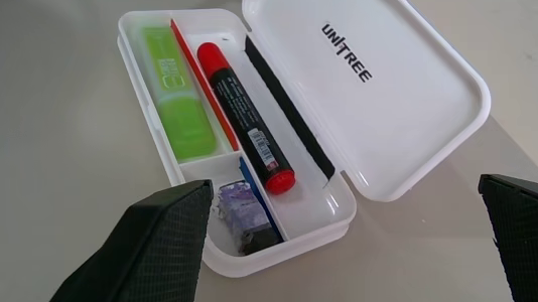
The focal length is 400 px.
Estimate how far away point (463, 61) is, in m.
0.220
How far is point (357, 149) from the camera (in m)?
0.261
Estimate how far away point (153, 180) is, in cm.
23.4
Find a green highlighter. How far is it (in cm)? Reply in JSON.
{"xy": [177, 103], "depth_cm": 24.9}
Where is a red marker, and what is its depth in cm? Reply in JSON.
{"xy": [267, 158], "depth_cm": 24.1}
